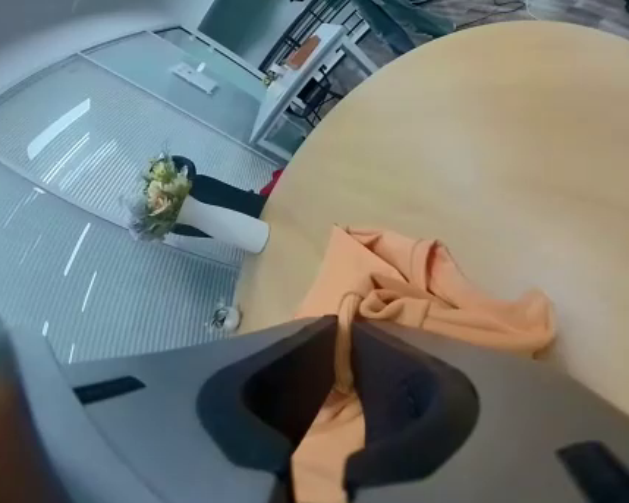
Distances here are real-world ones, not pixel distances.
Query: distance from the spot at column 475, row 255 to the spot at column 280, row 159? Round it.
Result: 206 centimetres
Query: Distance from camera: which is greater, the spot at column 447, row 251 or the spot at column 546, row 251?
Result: the spot at column 447, row 251
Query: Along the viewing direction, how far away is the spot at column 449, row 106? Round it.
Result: 23 centimetres
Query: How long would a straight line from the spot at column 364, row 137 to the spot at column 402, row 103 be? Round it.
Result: 10 centimetres
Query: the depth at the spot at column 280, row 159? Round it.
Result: 198 centimetres
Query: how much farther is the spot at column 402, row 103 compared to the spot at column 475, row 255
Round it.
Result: 14 centimetres
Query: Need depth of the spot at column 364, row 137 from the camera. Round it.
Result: 38 centimetres
